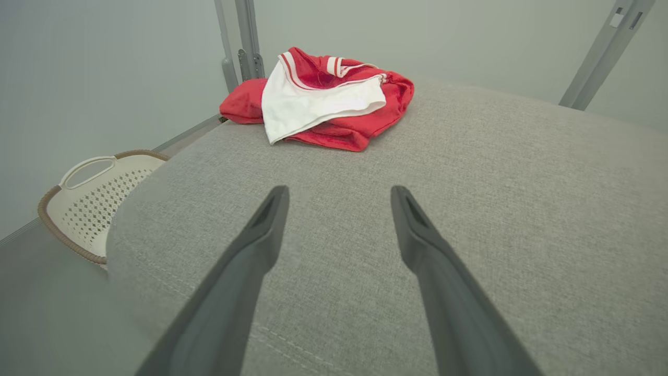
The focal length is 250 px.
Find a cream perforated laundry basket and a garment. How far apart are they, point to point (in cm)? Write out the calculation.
Cream perforated laundry basket: at (77, 207), depth ≈ 51.2 cm
Garment: at (332, 101), depth ≈ 27.3 cm
Gap across the image ≈ 56.0 cm
Depth gap = 51.2 - 27.3 = 23.9 cm
Straight-line distance = √(gap across the image² + depth gap²) = √(56.0² + 23.9²) = 60.9 cm
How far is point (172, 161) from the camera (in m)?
0.273
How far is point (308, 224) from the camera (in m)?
0.205
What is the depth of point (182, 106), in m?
0.762
